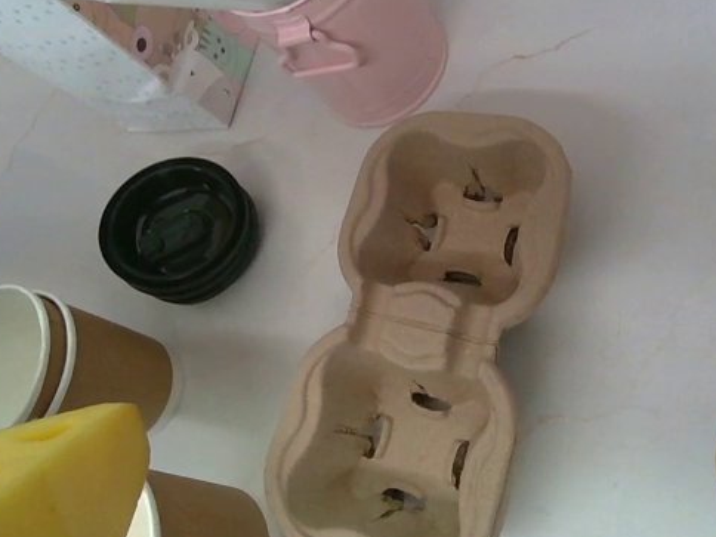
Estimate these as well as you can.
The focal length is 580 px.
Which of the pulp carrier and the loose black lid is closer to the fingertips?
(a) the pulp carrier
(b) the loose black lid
(a)

